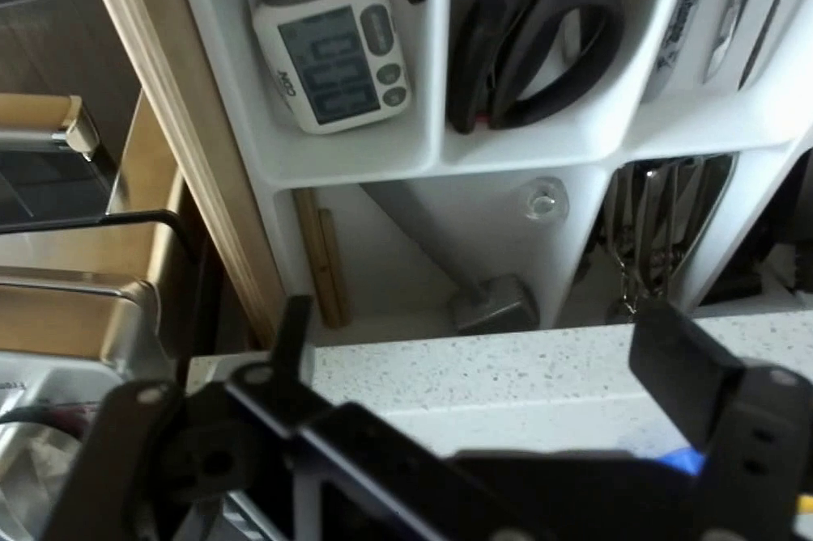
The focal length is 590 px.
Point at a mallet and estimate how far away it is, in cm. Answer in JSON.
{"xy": [495, 307], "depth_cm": 45.6}
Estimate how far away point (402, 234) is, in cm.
42.6
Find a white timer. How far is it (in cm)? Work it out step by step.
Pixel: (332, 52)
Opposite edges: (269, 70), (397, 35)
Apparent size = √((397 − 269)² + (70 − 35)²) = 133 px
True size ≈ 6.4 cm
Depth = focal length × true size ÷ apparent size = 590 × 6.4 ÷ 133 = 28.4 cm
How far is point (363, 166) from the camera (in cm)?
31.8
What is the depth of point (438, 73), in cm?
26.9
